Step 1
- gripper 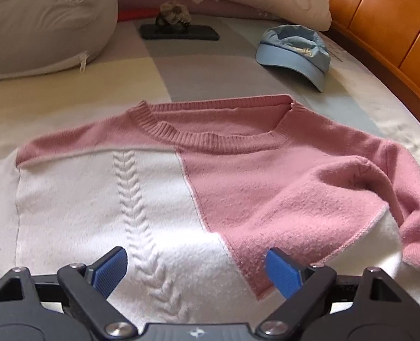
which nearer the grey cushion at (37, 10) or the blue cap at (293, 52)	grey cushion
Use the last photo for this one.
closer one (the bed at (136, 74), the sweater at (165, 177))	sweater
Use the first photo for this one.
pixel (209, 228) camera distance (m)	0.22
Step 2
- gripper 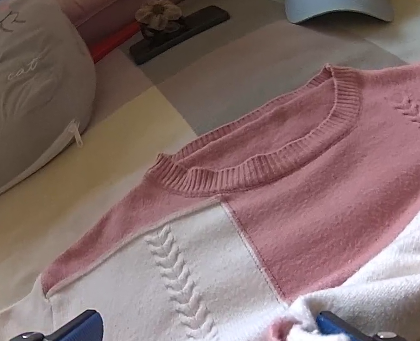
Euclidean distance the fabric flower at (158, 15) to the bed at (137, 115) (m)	0.19
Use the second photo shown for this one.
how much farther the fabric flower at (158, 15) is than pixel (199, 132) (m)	0.15
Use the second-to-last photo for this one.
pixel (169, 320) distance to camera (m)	0.16
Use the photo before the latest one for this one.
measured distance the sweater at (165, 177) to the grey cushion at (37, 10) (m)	0.35
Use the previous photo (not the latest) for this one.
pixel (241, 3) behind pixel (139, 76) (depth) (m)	0.28
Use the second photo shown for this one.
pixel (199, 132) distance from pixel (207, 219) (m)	0.11
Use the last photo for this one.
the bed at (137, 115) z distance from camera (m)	0.40
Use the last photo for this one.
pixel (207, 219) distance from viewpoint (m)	0.26
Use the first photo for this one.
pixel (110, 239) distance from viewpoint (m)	0.19
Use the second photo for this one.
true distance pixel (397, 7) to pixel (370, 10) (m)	0.08
